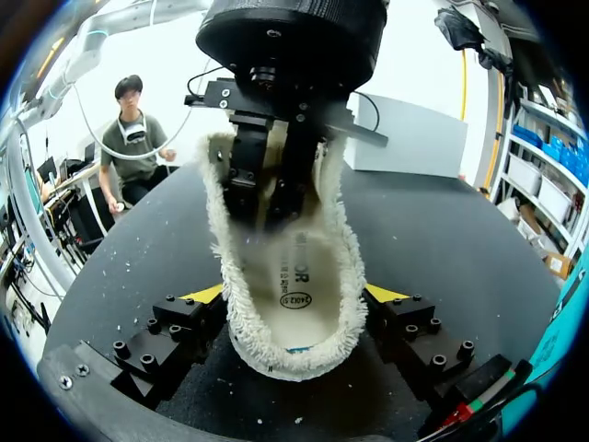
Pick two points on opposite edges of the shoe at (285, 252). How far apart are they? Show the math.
True span ≈ 7.3 cm
Endpoints: (221, 262), (357, 242)
Span in pixels = √((357 − 221)² + (262 − 242)²) = 137 px
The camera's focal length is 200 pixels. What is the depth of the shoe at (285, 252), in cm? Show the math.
Distance = focal length × true span / span in pixels = 200 × 7.3 / 137 = 10.7 cm
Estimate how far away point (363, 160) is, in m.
0.326
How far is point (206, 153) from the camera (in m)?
0.109
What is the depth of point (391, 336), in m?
0.065
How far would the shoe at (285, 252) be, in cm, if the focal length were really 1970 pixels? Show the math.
Distance = focal length × true span / span in pixels = 1970 × 7.3 / 137 = 105.0 cm
